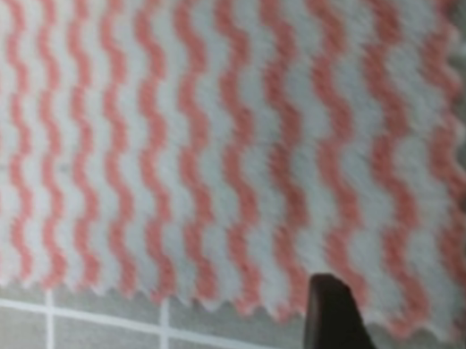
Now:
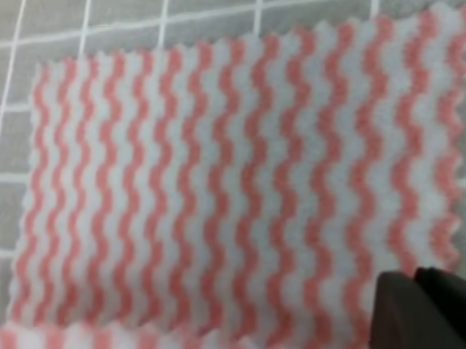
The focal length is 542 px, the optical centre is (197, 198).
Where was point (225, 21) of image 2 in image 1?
out of view
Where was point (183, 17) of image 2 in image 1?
out of view
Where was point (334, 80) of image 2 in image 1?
out of view
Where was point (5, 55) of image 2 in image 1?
out of view
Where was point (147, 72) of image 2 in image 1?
out of view
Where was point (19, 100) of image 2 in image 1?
out of view
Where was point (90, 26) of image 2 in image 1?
out of view
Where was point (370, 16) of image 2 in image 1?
out of view
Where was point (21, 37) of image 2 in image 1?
out of view
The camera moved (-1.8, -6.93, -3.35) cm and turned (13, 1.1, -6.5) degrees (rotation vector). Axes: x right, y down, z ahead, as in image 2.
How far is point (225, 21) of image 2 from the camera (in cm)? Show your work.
Same point in image 1: out of view, so can't triangulate
Depth by eye ≈ 23.7 cm
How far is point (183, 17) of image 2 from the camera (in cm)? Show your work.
Same point in image 1: out of view, so can't triangulate
Depth by eye ≈ 24.9 cm
